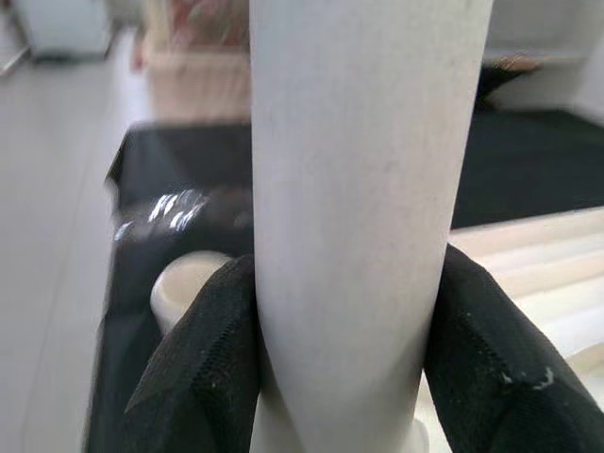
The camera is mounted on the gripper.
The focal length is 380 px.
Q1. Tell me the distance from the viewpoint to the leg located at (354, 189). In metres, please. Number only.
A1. 0.056

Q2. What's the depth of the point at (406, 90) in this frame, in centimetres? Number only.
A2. 5.4

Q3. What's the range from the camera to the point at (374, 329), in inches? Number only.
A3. 2.6

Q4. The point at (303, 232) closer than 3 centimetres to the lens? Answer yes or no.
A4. No

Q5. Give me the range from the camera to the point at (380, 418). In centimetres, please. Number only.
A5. 7.4

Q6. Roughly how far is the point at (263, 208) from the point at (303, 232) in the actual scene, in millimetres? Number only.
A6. 9

